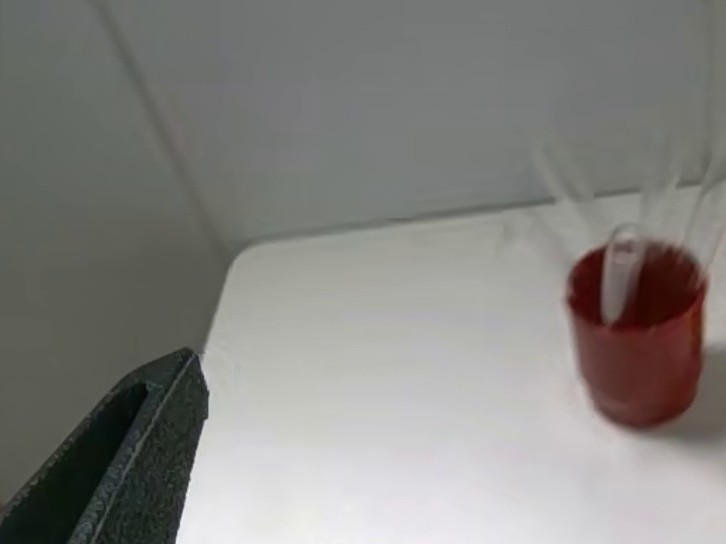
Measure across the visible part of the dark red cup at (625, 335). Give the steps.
True size ~ 7.1 cm
Endpoints: (573, 335), (701, 335)
Size in the image = 701 - 573 = 128 px
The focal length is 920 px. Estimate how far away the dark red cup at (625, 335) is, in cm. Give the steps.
Depth = focal length * true size / size in the image = 920 * 7.1 / 128 = 51.0 cm
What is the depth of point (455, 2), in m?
0.616
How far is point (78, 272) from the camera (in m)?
0.815
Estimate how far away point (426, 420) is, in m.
0.600
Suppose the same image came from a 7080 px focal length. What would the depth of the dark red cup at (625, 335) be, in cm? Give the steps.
Depth = focal length * true size / size in the image = 7080 * 7.1 / 128 = 392.7 cm
